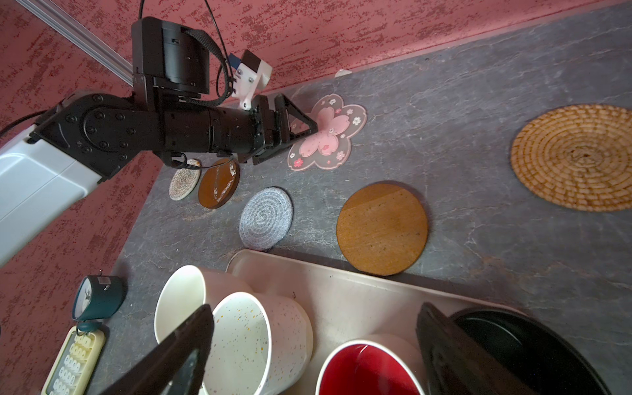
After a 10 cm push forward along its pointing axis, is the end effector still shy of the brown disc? Yes.
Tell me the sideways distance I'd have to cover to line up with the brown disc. Right by 8.4 cm.
